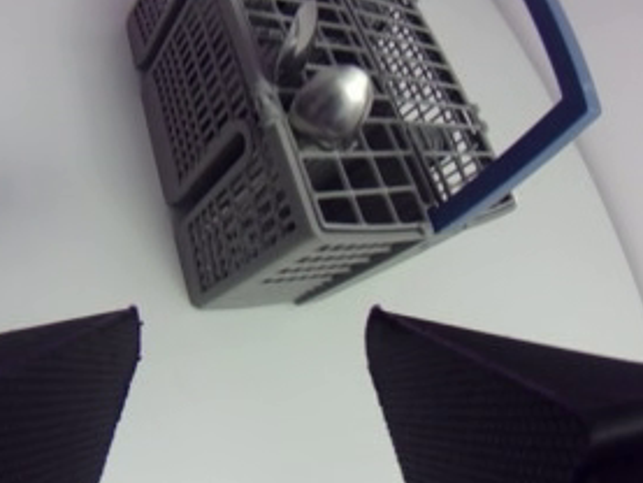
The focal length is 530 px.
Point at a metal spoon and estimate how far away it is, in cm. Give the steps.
Position in the image: (330, 105)
Endpoints: (315, 138), (351, 65)
Apparent span = √((351 - 315)² + (138 - 65)²) = 81 px
Physical span ≈ 3.1 cm
Depth = focal length · physical span / apparent span = 530 · 3.1 / 81 = 20.3 cm
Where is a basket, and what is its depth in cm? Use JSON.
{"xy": [305, 212], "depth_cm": 18.9}
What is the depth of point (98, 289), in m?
0.26
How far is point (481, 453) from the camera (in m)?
0.06
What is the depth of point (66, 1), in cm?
33.6
